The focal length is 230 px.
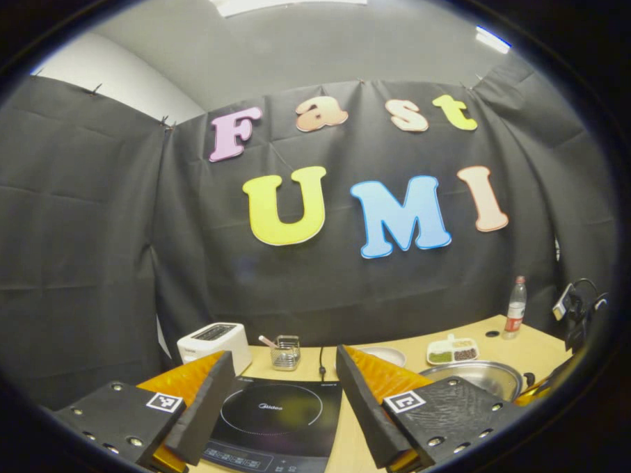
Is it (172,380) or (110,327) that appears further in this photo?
(110,327)

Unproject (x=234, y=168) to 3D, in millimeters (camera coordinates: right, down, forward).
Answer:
(-377, -374, 970)

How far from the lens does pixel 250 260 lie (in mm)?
881

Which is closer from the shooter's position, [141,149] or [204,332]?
[204,332]

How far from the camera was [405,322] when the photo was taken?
2.622 ft

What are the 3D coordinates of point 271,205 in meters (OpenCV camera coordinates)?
(-0.180, -0.147, 0.903)

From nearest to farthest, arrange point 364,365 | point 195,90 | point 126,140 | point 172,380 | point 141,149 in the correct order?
point 172,380 < point 364,365 < point 126,140 < point 141,149 < point 195,90

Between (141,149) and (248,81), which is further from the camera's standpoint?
(248,81)

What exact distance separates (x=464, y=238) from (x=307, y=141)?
2.807 feet

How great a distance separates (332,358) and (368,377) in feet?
2.30

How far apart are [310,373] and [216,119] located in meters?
1.50

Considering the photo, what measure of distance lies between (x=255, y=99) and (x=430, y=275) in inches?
55.16

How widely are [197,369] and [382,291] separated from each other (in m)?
0.81

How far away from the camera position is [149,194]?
94.1 centimetres

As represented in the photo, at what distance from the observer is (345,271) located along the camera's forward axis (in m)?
0.85

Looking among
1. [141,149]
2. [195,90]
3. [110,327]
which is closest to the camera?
[110,327]

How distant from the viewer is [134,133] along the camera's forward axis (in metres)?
0.86

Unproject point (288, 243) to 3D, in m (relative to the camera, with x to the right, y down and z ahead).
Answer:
(-0.107, 0.030, 0.872)

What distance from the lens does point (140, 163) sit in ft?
2.96

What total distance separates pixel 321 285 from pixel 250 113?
3.625 feet

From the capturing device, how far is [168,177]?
3.183 feet

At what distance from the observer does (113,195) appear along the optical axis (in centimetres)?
71.8

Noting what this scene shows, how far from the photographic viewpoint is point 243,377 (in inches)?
18.23
